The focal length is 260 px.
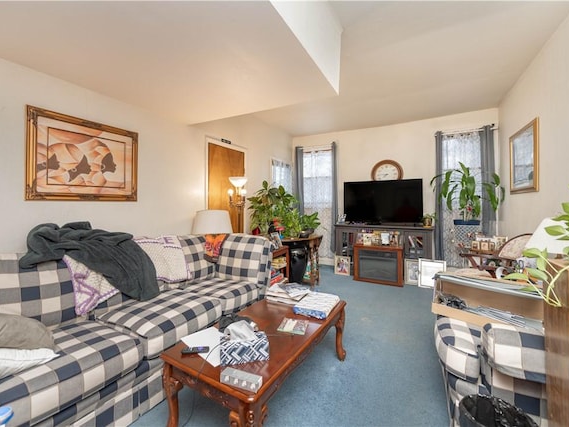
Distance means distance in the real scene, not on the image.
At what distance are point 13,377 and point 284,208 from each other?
10.6 feet

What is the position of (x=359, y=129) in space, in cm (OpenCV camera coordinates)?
(138, -157, 497)

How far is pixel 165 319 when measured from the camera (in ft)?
5.33

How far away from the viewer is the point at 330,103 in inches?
145

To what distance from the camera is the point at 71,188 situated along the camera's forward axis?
1950mm

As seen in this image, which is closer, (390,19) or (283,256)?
(390,19)

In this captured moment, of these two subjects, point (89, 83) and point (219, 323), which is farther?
point (89, 83)

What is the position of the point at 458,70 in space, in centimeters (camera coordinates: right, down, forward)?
(184, -152, 290)

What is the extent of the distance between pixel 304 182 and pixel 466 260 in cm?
297

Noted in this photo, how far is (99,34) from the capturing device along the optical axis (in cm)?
139

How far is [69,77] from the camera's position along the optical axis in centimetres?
185

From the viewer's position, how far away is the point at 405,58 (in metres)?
2.61

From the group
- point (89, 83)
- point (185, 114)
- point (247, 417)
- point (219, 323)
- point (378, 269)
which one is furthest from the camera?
point (378, 269)

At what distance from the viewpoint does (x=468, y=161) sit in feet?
13.8

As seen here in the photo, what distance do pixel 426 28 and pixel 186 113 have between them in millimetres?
2229

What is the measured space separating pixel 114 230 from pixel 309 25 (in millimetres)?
2230

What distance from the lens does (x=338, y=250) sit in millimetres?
4756

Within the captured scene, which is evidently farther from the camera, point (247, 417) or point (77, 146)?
point (77, 146)

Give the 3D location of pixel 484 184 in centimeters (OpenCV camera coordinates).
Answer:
(275, -40, 378)

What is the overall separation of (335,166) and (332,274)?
2.01 meters

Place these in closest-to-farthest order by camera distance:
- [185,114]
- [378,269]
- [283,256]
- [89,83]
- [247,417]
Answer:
[247,417] → [89,83] → [185,114] → [283,256] → [378,269]

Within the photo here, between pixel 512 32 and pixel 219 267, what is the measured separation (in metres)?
3.34

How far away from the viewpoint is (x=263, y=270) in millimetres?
2605
